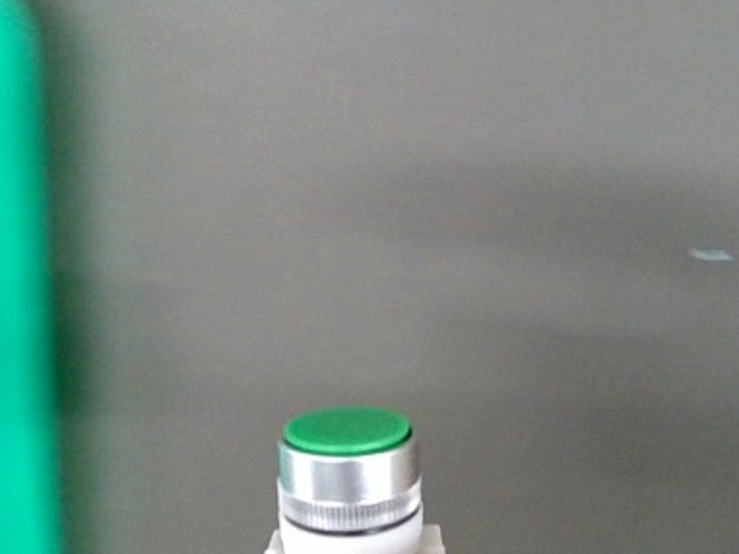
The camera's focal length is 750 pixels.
What's the distance from my viewpoint to the green-capped button at column 350, row 518? I need it in mm. A rough figure will do. Say it as you would aloud. one hundred thirty-eight millimetres
Based on this photo, what's the distance between the spot at column 394, row 423 and the green-capped button at column 350, row 518? I need it in mm. A rough figure will do. Say it as you would aloud. twenty-three millimetres
Is the spot at column 72, row 150 in front of the spot at column 394, row 423, as seen from the camera? no
distance from camera to the spot at column 540, row 537? I need it in mm. A rough figure will do. Say it as you would aloud. three hundred fifty-one millimetres
Give the depth of the spot at column 404, row 90 relative to the camera. I need it in mm. A rough figure will do. Say it as you would aloud. two hundred ninety-one millimetres
Determine whether the spot at column 257, row 223 is positioned farther from the camera than the spot at column 357, row 450. yes
what depth is the spot at column 499, row 80 at
I need it in mm. A rough figure will do. Say it as you would aloud. two hundred eighty-seven millimetres
